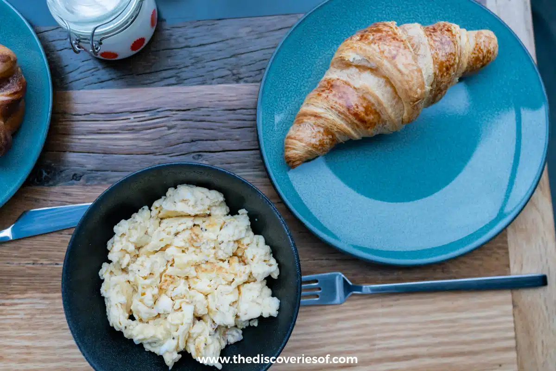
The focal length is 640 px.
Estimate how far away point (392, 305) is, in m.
0.473
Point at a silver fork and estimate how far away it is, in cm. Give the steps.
Position in the image: (344, 289)
Endpoints: (301, 290), (546, 280)
Size in pixels = √((546 − 301)² + (290 − 280)²) = 245 px
Physical size ≈ 17.9 cm
Distance from the camera = focal length × physical size ÷ size in pixels = 640 × 17.9 ÷ 245 = 46.8 cm
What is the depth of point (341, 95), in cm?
45.2
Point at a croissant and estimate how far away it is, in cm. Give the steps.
Position in the image: (384, 83)
Endpoints: (286, 138), (487, 30)
Size in pixels = √((487 − 286)² + (138 − 30)²) = 228 px
Physical size ≈ 16.1 cm
Distance from the camera = focal length × physical size ÷ size in pixels = 640 × 16.1 ÷ 228 = 45.2 cm
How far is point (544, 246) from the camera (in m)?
0.480
